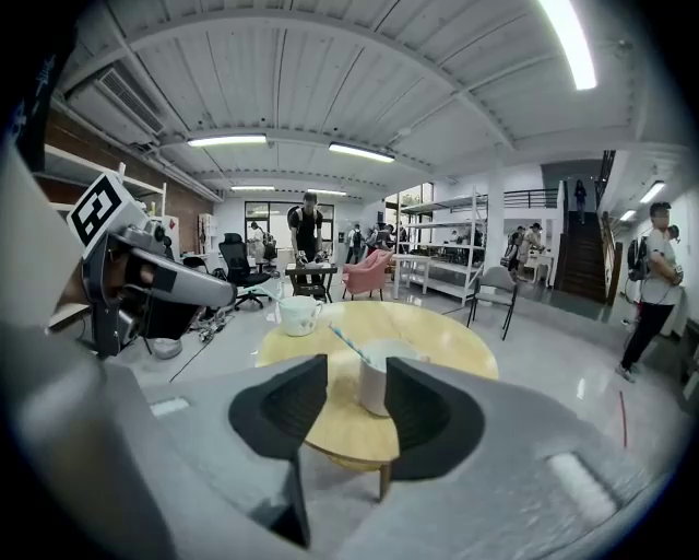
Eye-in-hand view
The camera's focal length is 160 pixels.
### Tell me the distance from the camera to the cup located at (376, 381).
0.2 m

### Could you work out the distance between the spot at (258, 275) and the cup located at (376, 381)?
2.7 m

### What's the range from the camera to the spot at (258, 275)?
2.5 m

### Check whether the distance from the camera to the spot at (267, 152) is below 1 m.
No

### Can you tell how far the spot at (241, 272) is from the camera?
2.3 m

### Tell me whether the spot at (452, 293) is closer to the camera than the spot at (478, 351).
No

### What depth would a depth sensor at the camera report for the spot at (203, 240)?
3.8 m

